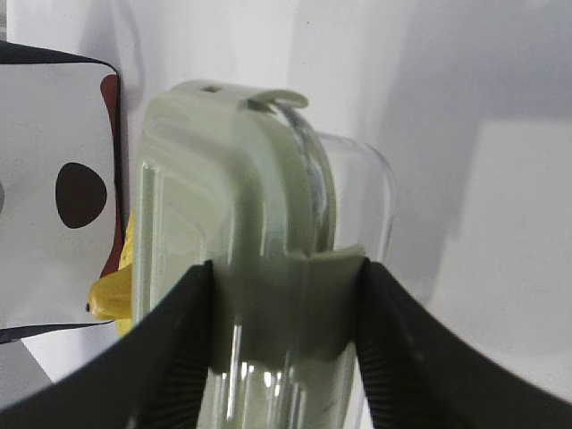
the point at 556,221 depth (from camera) - 154 mm
closer: the point at 79,407 or the point at 83,334 - the point at 79,407
camera range to the point at 12,262 - 335 mm
